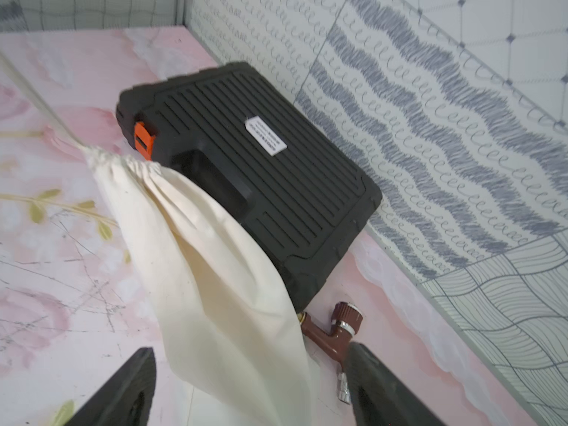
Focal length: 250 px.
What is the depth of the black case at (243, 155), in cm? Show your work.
True span ≈ 35.2 cm
Endpoints: (168, 80), (343, 254)
Span in pixels = sqrt((343 - 168)^2 + (254 - 80)^2) = 247 px
Distance = focal length * true span / span in pixels = 250 * 35.2 / 247 = 35.6 cm
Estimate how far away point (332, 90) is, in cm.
45.4
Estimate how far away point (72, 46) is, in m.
0.468
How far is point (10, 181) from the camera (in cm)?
31.4
